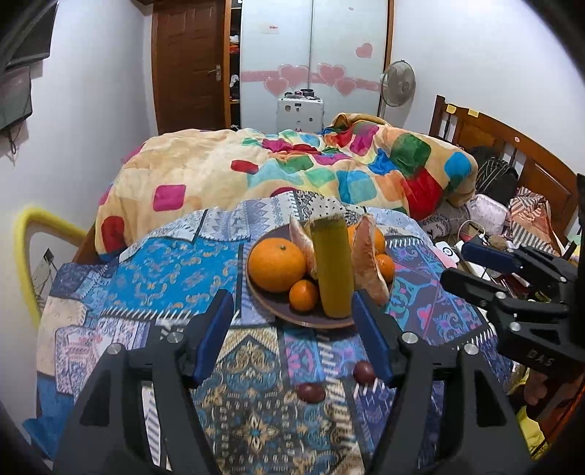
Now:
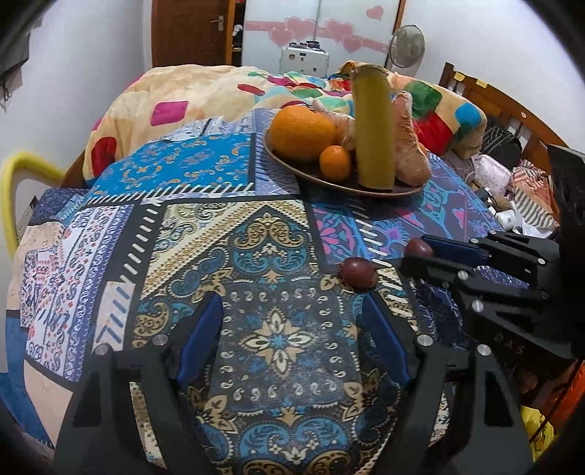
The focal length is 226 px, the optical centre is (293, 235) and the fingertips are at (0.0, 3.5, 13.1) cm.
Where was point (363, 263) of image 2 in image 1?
[314, 388]
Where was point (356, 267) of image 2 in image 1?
[309, 391]
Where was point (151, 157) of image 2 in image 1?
[157, 272]
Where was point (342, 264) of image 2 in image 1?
[299, 387]
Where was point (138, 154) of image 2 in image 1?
[145, 262]
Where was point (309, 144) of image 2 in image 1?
[280, 282]
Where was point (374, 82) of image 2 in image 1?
[330, 233]
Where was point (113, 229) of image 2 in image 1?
[138, 345]
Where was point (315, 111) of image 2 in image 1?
[285, 248]
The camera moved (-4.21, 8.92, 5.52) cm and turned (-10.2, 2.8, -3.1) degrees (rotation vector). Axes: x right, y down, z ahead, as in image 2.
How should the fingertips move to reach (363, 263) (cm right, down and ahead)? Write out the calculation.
Match in image 1: (314, 388)
Lens distortion: too large to triangulate
Depth by eye ≈ 13.6 cm
Right of the camera ≈ 4.4 cm
Down from the camera ≈ 1.8 cm
From the fingertips = (right, down, depth) − fingertips = (4.4, 1.8, 13.6) − (0.0, 3.5, 13.1) = (4.4, -1.7, 0.5) cm
Would the fingertips close on that exact spot? maybe
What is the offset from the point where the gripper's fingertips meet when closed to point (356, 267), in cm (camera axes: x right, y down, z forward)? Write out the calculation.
Match in image 1: (309, 391)
Lens distortion: too large to triangulate
Depth by eye ≈ 13.5 cm
Right of the camera ≈ 3.9 cm
Down from the camera ≈ 2.0 cm
From the fingertips = (right, down, depth) − fingertips = (3.9, 2.0, 13.5) − (0.0, 3.5, 13.1) = (3.9, -1.5, 0.4) cm
Would the fingertips close on that exact spot? maybe
